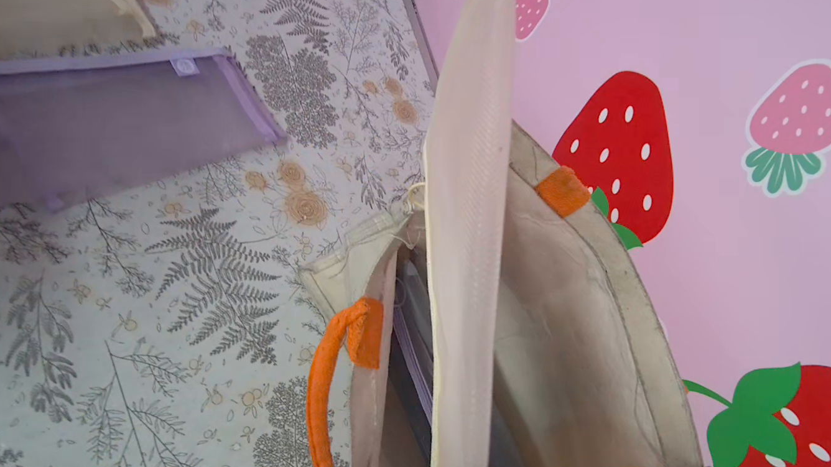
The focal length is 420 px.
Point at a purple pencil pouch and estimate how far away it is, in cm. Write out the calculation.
Location: (67, 130)
Edges: (85, 57), (93, 196)
Span in the image = √((93 − 85)² + (196 − 57)²) = 139 px
Physical span ≈ 12.3 cm
Distance from the camera = focal length × physical span ÷ span in the image = 420 × 12.3 ÷ 139 = 37.2 cm
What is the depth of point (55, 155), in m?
0.352
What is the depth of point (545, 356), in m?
0.441
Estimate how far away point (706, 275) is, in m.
0.413
